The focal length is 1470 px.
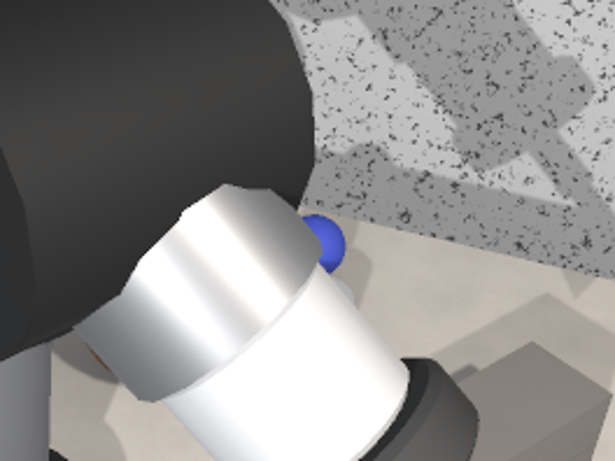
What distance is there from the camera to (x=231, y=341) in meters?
0.412

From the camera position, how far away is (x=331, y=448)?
0.426 m

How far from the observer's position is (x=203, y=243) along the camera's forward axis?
0.408 meters

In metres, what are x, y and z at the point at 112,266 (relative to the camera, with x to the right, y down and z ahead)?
(-0.053, 0.010, 0.396)

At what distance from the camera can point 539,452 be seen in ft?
2.664

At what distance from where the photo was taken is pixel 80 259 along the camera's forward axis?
383 millimetres

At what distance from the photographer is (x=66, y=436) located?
83.5cm

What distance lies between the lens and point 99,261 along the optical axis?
389 mm

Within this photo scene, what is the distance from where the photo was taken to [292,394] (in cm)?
42.2

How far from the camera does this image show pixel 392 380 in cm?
44.0
